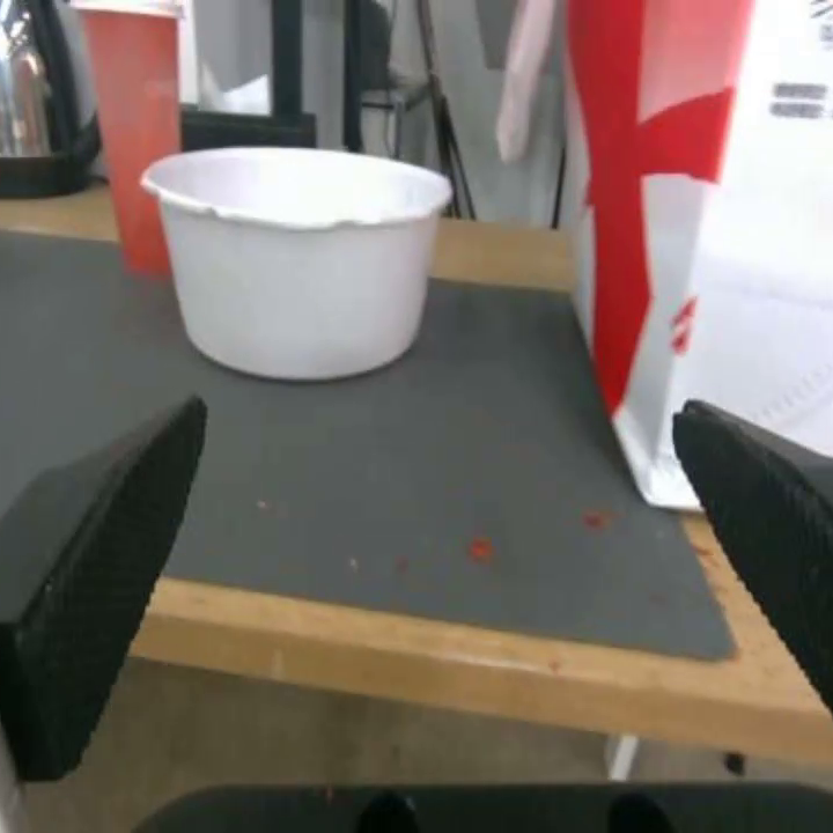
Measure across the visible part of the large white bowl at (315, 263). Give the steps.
Actual size ≈ 17.6 cm
Edges: (172, 263), (429, 263)
Size in pixels = 429 - 172 = 257 px
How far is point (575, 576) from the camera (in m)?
0.26
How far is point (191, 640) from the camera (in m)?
0.24
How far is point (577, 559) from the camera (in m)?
0.27
